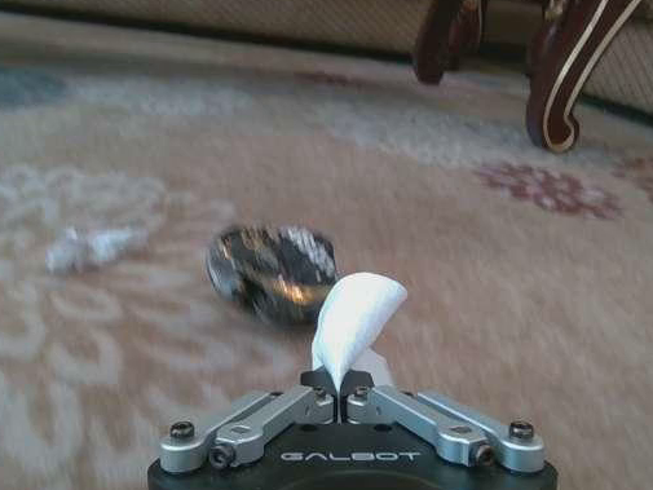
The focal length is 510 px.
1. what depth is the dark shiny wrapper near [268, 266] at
Roughly 33.1 centimetres.
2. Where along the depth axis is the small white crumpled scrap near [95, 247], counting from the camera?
Roughly 37.5 centimetres.
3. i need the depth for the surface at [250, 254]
Roughly 33.6 centimetres.
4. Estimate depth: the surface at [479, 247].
Roughly 50.3 centimetres.
